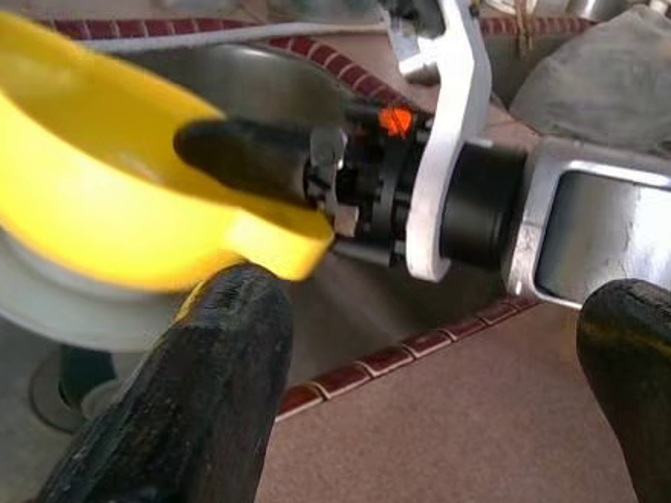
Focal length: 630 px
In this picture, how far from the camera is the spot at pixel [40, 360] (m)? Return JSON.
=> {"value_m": 0.388}
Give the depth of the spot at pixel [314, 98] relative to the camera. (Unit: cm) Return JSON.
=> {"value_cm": 46.3}
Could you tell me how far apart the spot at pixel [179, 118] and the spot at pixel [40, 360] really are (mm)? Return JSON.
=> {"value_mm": 200}
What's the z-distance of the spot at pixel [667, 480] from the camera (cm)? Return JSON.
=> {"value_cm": 7.2}
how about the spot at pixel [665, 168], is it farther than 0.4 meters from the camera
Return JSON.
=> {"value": false}
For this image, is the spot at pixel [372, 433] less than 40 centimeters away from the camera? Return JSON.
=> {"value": true}
